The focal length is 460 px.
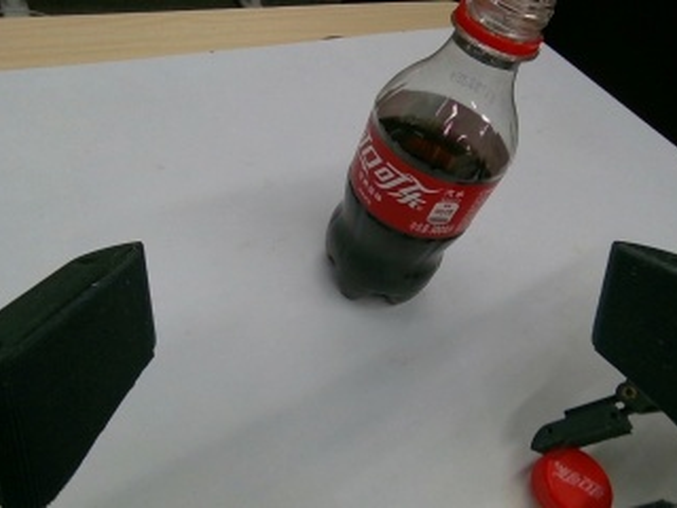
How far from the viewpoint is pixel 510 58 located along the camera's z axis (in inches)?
6.18

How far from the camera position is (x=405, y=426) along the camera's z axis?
21.2 centimetres

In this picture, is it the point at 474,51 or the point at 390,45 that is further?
the point at 390,45

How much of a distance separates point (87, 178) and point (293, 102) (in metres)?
0.152

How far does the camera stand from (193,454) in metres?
0.183

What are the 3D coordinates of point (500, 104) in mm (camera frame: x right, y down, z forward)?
(60, -55, 170)

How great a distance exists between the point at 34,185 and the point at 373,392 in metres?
0.204

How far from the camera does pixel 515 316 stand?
0.884ft

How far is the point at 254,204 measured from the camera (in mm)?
270

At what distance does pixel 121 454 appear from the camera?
0.177 metres

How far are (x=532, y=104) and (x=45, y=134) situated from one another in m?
0.395

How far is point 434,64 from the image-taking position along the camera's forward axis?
0.169m

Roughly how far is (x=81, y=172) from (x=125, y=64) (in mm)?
108

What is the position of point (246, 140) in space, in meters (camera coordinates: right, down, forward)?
(-0.060, -0.074, 0.301)

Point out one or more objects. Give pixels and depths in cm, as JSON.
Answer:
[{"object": "cap", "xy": [574, 479], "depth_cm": 19.1}, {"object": "bottle", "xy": [417, 178], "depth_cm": 17.5}]

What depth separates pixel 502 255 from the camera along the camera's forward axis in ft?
0.977

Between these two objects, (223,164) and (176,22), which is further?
(176,22)

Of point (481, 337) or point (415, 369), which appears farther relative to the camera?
point (481, 337)
